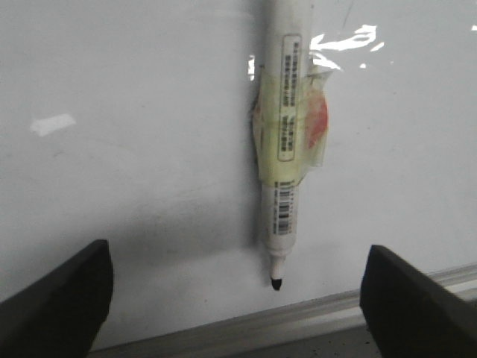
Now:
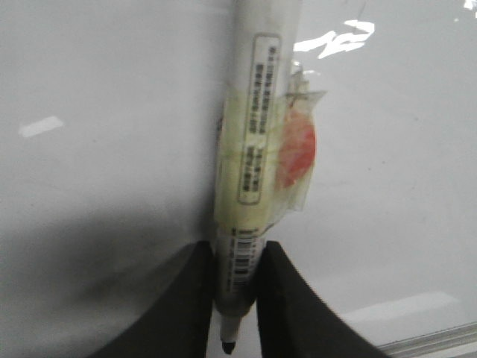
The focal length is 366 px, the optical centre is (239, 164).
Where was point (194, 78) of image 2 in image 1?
[226, 67]
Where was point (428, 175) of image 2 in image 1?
[404, 138]
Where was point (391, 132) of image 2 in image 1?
[375, 105]
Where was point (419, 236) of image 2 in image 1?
[400, 187]
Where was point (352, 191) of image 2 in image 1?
[347, 152]
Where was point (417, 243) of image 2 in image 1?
[399, 193]
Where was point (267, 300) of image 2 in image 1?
on the gripper
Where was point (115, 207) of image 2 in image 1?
[166, 167]
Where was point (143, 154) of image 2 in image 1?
[188, 125]
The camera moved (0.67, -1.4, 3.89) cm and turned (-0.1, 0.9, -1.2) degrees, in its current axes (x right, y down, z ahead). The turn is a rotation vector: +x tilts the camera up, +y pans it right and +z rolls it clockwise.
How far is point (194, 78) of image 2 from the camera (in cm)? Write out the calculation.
Match in image 1: (226, 67)
Lens distortion: small
With the camera's turn undone = (226, 67) rotated by (0.1, -0.9, 1.2) degrees = (222, 66)
Parallax in x = 222 - 194 = 28 px
Pixels from centre = 222 - 239 = -17 px
Depth = (focal length * move right - pixels from centre * move ahead) / parallax = (366 * 0.67 - (-17) * 3.89) / 28 = (245.22 - (-66.13)) / 28 = 311.35 / 28 = 11.1 cm
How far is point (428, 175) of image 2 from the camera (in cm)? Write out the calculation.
Match in image 1: (404, 138)
Lens distortion: small
With the camera's turn undone = (404, 138) rotated by (0.1, -0.9, 1.2) degrees = (398, 141)
Parallax in y = 141 - 175 = -34 px
Pixels from centre = 141 - 164 = -23 px
Depth = (focal length * move down - pixels from centre * move ahead) / parallax = (366 * (-1.4) - (-23) * 3.89) / (-34) = (-512.4 - (-89.47)) / (-34) = -422.93 / (-34) = 12.4 cm
